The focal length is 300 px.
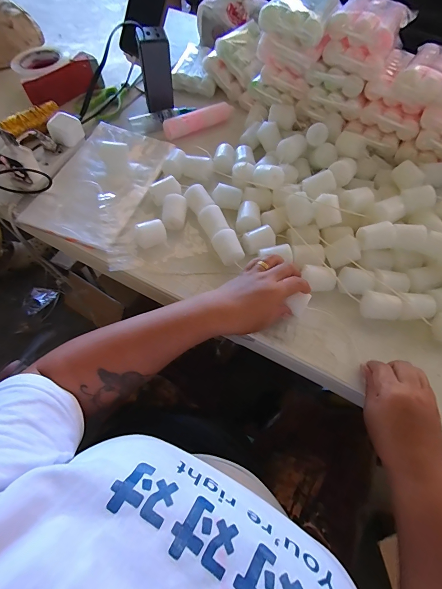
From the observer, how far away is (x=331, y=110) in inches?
21.96

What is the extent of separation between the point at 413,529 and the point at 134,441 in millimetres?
267

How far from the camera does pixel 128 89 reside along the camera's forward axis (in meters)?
0.65

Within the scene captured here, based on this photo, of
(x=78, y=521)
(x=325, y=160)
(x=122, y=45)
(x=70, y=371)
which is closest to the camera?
(x=78, y=521)

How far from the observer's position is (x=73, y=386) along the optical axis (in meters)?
0.31

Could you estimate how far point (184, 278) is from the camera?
1.432 feet

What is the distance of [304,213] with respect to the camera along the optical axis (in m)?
0.45

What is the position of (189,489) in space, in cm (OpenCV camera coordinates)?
(-2.4, 14.9, 23.2)

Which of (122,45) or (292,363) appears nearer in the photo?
(292,363)

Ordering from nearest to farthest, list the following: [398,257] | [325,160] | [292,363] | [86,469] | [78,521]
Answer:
[78,521] < [86,469] < [292,363] < [398,257] < [325,160]

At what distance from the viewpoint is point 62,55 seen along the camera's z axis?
0.63 metres

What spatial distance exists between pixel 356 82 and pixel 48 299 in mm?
1205

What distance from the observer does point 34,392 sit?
0.939 ft

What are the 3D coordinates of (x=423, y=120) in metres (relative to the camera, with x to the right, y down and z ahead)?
(0.327, -0.281, 0.488)

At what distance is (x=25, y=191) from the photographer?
48.8cm

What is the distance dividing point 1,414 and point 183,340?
6.84 inches

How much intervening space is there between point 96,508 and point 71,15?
120.2 centimetres

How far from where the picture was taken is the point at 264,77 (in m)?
0.59

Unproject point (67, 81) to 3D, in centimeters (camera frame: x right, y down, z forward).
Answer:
(-31.2, -43.1, 61.3)

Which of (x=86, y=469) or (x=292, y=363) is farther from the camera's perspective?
(x=292, y=363)

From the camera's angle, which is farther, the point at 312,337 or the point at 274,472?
the point at 274,472

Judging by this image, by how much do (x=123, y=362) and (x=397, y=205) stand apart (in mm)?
438

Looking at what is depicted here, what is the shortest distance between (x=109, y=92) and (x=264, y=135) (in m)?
0.35
